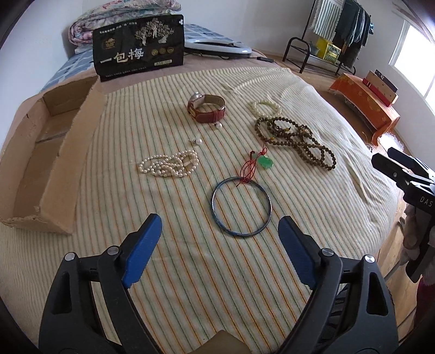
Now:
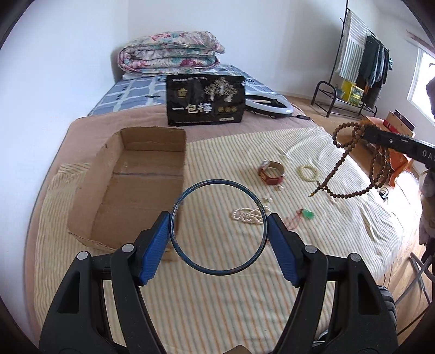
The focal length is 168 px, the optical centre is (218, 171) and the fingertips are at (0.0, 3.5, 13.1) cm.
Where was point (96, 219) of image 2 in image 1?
[17, 195]
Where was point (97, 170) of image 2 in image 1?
[17, 143]
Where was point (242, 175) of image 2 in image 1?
[166, 116]
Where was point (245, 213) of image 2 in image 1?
[157, 162]
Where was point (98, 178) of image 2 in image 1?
[19, 151]
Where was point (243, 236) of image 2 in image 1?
[151, 196]
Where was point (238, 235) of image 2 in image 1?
[144, 194]
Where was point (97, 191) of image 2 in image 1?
[18, 165]
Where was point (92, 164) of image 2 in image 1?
[12, 138]
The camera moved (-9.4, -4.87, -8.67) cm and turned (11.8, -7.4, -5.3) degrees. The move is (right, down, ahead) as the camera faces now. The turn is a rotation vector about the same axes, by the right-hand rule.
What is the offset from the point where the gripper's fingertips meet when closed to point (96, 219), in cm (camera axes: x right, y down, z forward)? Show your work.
Same point in image 1: (17, 195)
Lens distortion: too large to triangulate
Estimated depth ~ 22.9 cm
Right of the camera ~ -21.4 cm
Down from the camera ~ 8.4 cm
From the fingertips = (right, down, depth) - fingertips = (-21.4, 8.4, 22.9) - (0.0, 3.5, 13.1) = (-21.4, 4.9, 9.8) cm
Between the fingers? no
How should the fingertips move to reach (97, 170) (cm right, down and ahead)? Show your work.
Same point in image 1: (17, 143)
Lens distortion: too large to triangulate
Estimated depth ~ 25.3 cm
Right of the camera ~ -22.5 cm
Down from the camera ~ -0.2 cm
From the fingertips = (right, down, depth) - fingertips = (-22.5, -0.2, 25.3) - (0.0, 3.5, 13.1) = (-22.5, -3.7, 12.2) cm
Between the fingers? no
